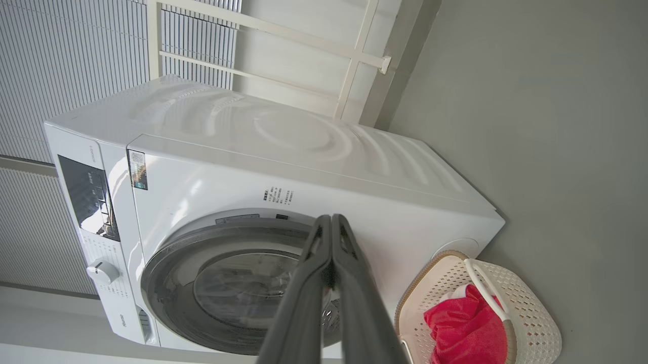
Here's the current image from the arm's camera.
From where the picture was taken, the white washing machine at pixel (284, 151) is about 49.4 cm away.
Looking through the camera, the cream basket at pixel (532, 314) is about 36.6 cm away.
Looking through the camera, the surface at (405, 34) is about 106.8 cm away.
From where the picture was taken, the surface at (236, 193) is about 42.5 cm away.
Looking through the camera, the surface at (197, 53) is about 112.5 cm away.
The surface at (195, 322) sits 58.7 cm from the camera.
Measured in 3D, the distance from the surface at (285, 83) to the cream basket at pixel (532, 314) is 129.7 cm.
The z-distance from the camera to the surface at (56, 125) is 35.6 cm.
